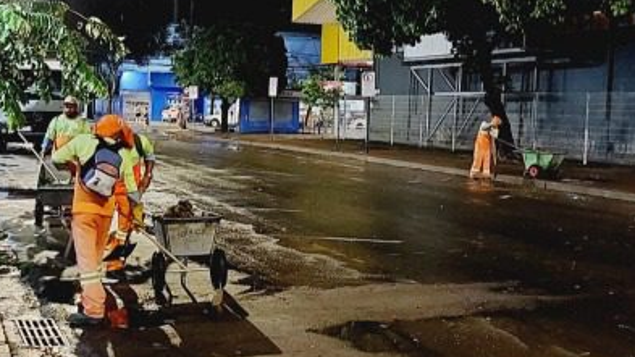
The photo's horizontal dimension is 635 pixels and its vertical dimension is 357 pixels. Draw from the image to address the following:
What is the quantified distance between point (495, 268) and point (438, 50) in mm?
24366

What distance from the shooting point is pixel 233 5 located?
47505 mm

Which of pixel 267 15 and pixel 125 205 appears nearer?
pixel 125 205

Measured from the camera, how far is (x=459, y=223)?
1316 cm

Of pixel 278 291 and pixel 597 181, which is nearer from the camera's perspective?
pixel 278 291

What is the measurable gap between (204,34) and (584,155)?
952 inches

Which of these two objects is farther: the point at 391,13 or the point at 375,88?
the point at 375,88

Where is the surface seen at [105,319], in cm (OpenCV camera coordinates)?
(-157, 105, 666)

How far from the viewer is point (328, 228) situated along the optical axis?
12.0 meters

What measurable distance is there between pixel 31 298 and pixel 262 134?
38850 millimetres

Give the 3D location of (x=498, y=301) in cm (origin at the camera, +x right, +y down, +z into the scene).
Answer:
(155, 106, 801)

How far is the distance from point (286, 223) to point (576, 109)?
17.3 meters

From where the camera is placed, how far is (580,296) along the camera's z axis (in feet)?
27.5

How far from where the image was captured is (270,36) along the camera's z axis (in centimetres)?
4585

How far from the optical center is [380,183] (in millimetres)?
19829

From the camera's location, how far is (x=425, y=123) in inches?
1340

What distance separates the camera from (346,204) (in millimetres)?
15084

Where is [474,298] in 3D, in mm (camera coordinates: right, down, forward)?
(1361, 1045, 8103)

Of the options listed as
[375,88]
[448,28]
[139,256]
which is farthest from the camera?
[375,88]

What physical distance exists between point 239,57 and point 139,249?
35398 mm

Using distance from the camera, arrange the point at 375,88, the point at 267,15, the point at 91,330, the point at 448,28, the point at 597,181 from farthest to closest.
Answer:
the point at 267,15
the point at 375,88
the point at 448,28
the point at 597,181
the point at 91,330

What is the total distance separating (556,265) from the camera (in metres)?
9.91

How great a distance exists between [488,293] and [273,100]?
39.9m
